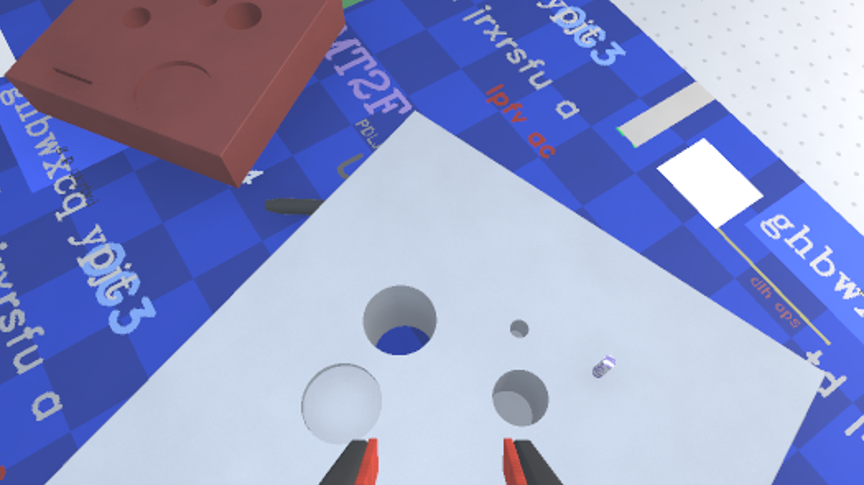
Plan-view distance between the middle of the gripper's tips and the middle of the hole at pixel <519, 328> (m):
0.06
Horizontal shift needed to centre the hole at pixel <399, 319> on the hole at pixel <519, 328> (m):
0.05
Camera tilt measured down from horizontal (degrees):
64
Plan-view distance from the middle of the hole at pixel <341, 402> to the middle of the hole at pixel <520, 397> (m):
0.07
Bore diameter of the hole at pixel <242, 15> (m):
0.02
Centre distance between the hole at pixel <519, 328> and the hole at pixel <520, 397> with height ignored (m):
0.03
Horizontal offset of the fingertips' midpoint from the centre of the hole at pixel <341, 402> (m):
0.04
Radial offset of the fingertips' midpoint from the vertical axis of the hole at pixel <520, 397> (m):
0.04
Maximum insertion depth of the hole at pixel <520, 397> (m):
0.04
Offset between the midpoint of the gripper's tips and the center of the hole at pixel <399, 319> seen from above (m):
0.06
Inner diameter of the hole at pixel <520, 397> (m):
0.02
